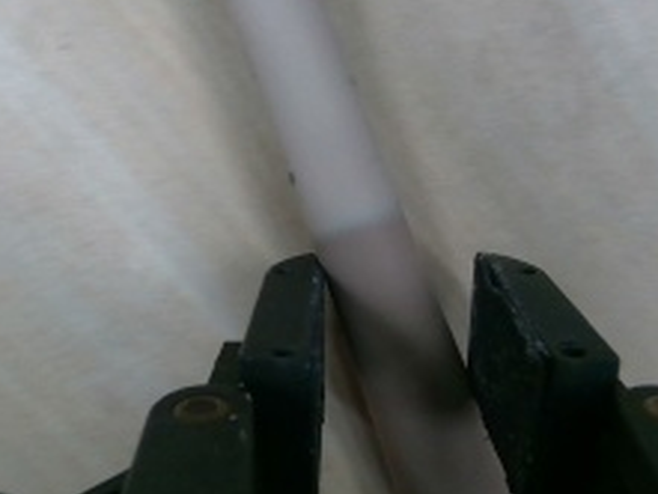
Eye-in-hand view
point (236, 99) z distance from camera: 0.107 m.
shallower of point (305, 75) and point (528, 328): Point (528, 328).
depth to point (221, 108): 0.107 m.
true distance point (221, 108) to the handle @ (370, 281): 0.040 m.
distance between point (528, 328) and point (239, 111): 0.059 m.
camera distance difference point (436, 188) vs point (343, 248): 0.021 m.
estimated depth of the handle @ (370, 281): 0.089 m.
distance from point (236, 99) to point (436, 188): 0.037 m.
